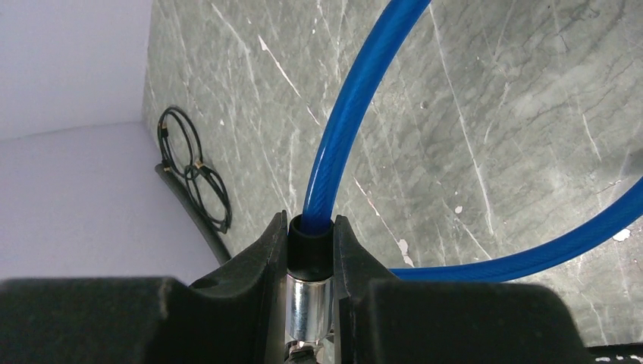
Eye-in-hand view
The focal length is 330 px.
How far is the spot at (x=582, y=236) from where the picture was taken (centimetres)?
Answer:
about 17.2 cm
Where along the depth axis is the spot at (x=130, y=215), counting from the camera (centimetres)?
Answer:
about 72.8 cm
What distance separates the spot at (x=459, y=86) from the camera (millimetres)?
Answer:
about 252 mm
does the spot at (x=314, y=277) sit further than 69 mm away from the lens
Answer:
yes
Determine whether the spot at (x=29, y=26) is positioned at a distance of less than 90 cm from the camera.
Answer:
yes
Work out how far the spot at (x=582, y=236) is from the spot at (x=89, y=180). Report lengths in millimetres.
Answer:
about 859 mm
